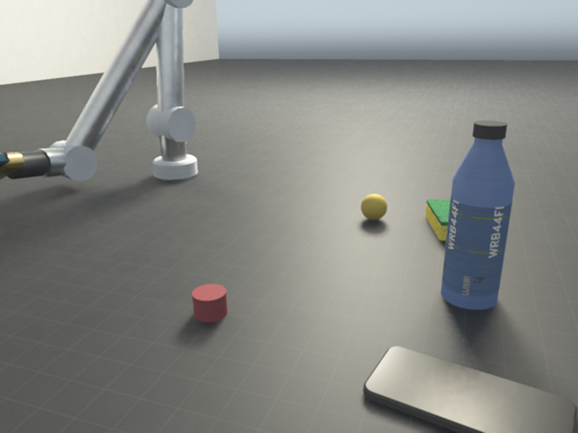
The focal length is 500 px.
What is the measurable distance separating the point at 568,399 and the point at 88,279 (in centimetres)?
50.2

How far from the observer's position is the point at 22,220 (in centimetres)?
78.4

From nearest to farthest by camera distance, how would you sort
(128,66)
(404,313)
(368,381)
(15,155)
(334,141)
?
1. (368,381)
2. (404,313)
3. (15,155)
4. (128,66)
5. (334,141)

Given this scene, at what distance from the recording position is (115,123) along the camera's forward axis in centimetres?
160.7

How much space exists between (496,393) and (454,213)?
0.182m

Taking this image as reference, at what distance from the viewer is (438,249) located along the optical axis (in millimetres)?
660

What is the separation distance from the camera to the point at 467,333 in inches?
18.82

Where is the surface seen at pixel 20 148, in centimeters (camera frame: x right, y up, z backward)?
(-68.7, 17.5, -128.0)

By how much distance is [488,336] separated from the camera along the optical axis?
47.2 centimetres

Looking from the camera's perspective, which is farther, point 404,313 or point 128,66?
point 128,66

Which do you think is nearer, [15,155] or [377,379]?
[377,379]

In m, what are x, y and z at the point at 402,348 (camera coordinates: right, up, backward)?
(0.101, -0.117, -0.442)

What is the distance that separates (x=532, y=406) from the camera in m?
0.372

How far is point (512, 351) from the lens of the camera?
17.73 inches

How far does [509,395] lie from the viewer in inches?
15.11

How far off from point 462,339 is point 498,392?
0.084 metres

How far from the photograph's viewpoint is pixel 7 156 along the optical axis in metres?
0.766

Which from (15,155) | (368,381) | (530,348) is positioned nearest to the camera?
(368,381)

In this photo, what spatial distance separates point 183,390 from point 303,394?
98mm

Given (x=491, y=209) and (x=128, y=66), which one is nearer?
(x=491, y=209)

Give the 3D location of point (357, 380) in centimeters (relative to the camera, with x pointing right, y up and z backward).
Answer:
(5.7, -13.6, -41.5)

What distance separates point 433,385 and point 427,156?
0.819 metres

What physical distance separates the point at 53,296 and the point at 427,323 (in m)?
0.403
